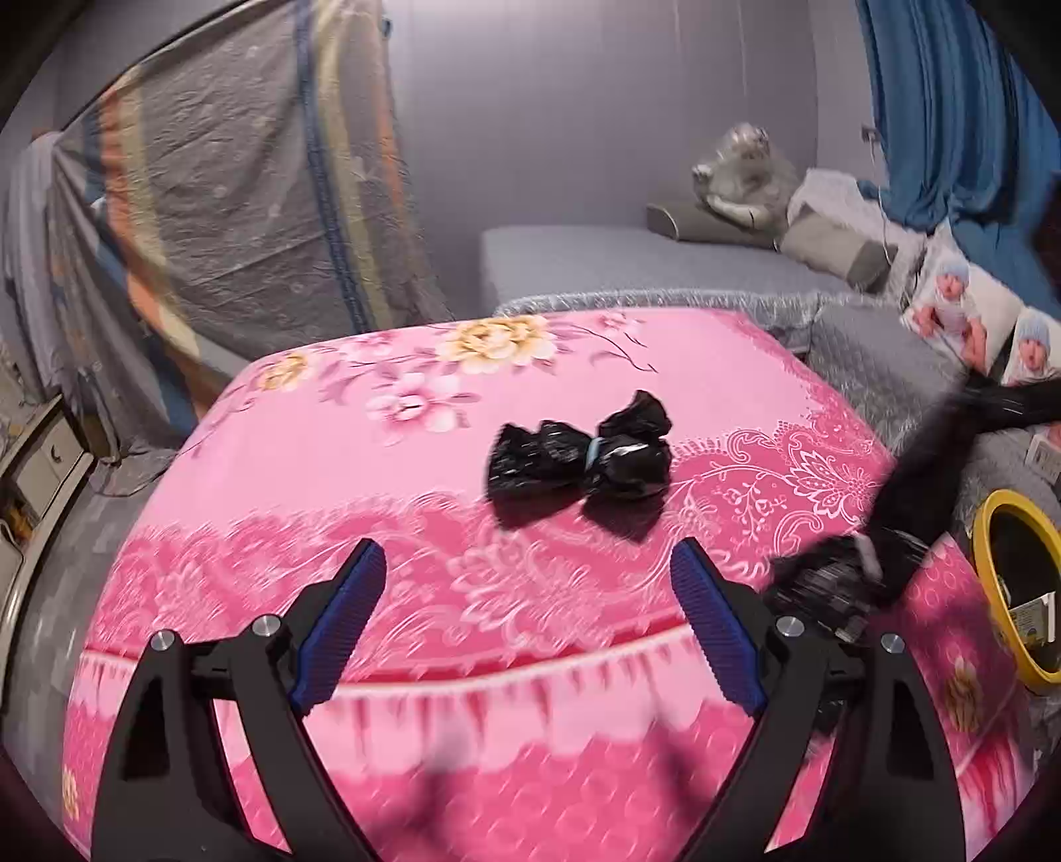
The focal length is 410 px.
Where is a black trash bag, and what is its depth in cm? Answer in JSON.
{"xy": [624, 462], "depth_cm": 23.4}
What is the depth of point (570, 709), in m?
0.158
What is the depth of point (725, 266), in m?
1.185
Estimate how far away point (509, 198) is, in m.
1.559
